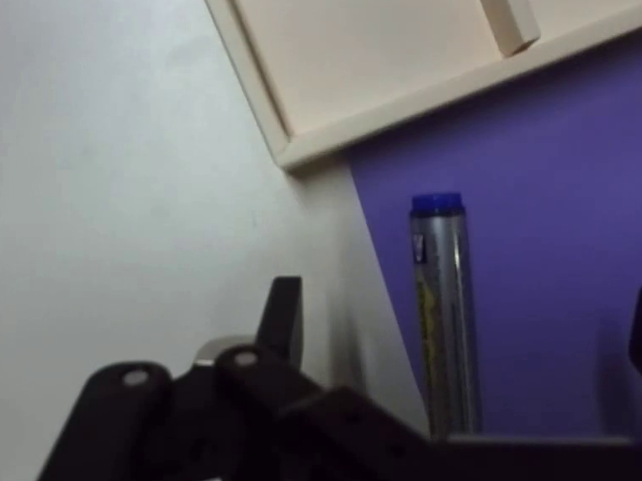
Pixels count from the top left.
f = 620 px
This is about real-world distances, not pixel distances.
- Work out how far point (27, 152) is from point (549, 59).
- 18 centimeters
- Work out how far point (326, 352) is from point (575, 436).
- 9 centimeters
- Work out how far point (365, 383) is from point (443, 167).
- 8 centimeters
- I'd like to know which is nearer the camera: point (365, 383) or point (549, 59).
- point (549, 59)
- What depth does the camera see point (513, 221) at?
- 21 centimeters
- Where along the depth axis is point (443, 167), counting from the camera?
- 21 centimeters
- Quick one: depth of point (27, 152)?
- 22 centimeters
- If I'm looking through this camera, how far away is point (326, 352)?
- 22 centimeters
